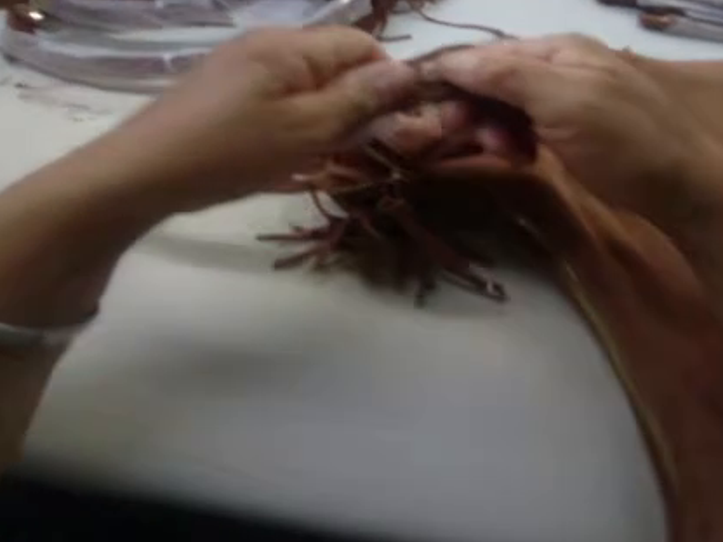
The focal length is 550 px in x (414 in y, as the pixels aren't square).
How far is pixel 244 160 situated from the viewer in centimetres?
16.8

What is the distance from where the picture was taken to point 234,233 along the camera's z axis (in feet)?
0.996

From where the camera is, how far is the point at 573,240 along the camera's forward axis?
26.9cm

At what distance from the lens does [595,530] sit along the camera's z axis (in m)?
0.249

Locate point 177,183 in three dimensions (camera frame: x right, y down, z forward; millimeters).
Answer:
(-56, -35, 167)

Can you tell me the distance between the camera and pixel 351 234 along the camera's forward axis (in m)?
0.293

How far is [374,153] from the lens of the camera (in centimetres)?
26.8

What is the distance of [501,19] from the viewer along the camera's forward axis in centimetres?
41.3

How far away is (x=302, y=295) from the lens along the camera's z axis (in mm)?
281

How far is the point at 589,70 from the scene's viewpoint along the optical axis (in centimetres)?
16.3
